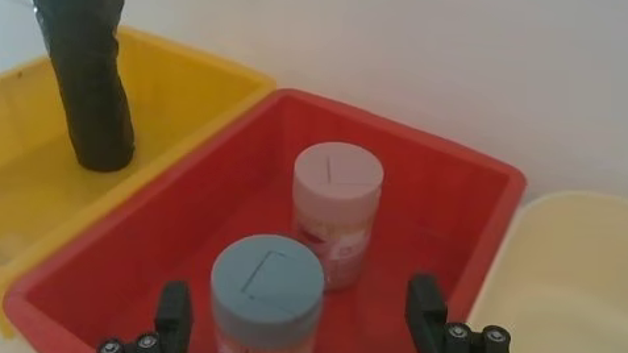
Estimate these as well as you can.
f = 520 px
**Next: overall length of the white-lidded jar at 337,208. Reply in plain English.**
That's around 8.5 cm.

**how wide the white-lidded jar at 337,208 is? Reply in plain English.**
It measures about 4.4 cm.

**Taking depth into account, what's the distance between the blue-lidded jar at 267,312 and the white-lidded jar at 337,208? Reply in plain English.**
Around 8.3 cm.

**What's the depth to the blue-lidded jar at 267,312? Reply in plain English.**
Somewhere near 21.1 cm.

